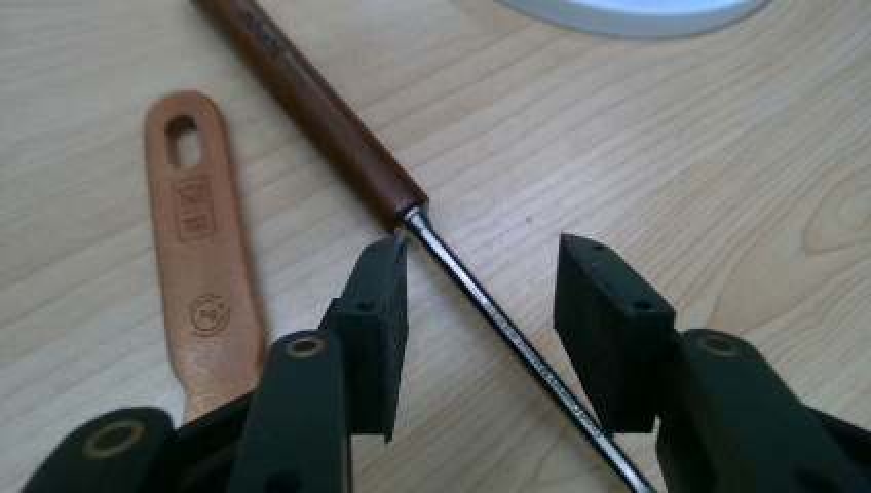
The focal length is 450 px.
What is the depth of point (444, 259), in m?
0.13
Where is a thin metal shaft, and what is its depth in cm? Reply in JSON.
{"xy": [498, 323], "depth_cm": 12.9}
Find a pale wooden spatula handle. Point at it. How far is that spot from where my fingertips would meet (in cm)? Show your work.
Where the fingertips would meet: pixel (474, 276), depth ≈ 11.4 cm
Pale wooden spatula handle: pixel (200, 237), depth ≈ 13.2 cm
Ahead = object depth - fingertip depth = 13.2 - 11.4 = 1.8 cm
Right of the fingertips ≈ -8.0 cm
Down from the fingertips ≈ -1.0 cm
Distance = √(ahead² + right² + down²) = √(1.8² + (-8.0)² + (-1.0)²) = 8.3 cm
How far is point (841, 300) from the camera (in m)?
0.15
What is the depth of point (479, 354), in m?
0.14
